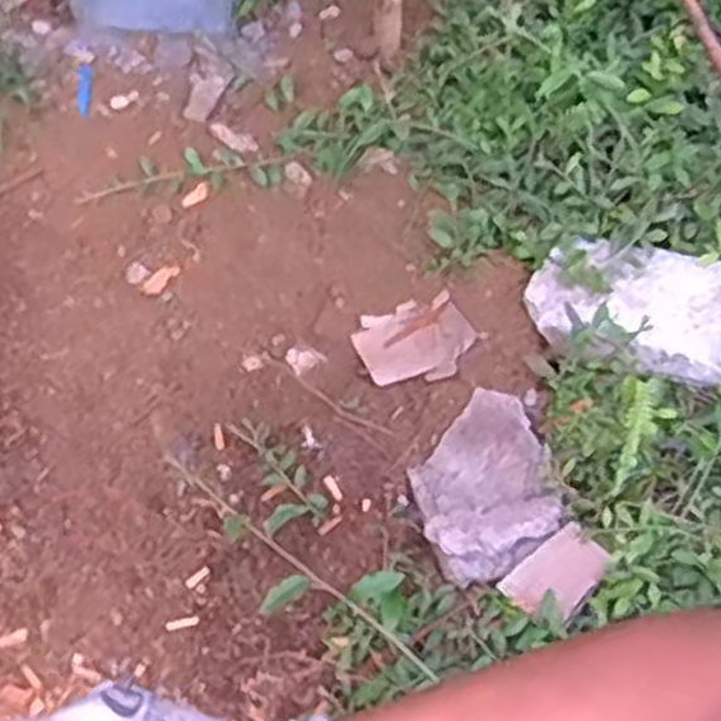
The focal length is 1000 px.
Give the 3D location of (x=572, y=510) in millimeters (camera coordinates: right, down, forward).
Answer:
(296, 209, 1367)

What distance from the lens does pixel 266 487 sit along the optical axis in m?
1.44

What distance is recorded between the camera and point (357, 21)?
213.9cm

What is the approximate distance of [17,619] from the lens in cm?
132.8

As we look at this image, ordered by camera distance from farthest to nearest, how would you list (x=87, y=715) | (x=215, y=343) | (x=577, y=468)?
(x=215, y=343)
(x=577, y=468)
(x=87, y=715)

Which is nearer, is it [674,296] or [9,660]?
[9,660]

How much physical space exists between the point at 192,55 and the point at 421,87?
456mm

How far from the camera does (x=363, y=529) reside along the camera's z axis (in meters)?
1.42

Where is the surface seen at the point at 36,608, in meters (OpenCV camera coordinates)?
(-0.426, 0.327, 1.338)

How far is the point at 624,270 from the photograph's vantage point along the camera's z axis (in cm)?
159.6

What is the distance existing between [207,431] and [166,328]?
222mm

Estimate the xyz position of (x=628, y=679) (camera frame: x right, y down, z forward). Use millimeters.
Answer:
(108, 128, 391)

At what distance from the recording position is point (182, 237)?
1735 millimetres

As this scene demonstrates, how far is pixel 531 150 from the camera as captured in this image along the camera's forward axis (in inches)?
73.04

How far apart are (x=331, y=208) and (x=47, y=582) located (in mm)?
828

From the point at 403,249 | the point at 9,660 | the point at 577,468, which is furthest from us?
the point at 403,249

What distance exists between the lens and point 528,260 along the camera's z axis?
67.26 inches

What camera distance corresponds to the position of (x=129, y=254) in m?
1.73

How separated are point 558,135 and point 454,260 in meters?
0.35

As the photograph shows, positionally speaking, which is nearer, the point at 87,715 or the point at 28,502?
the point at 87,715

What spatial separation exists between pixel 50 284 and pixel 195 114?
456mm

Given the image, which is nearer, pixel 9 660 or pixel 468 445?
pixel 9 660

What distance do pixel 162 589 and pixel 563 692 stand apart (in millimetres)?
1054
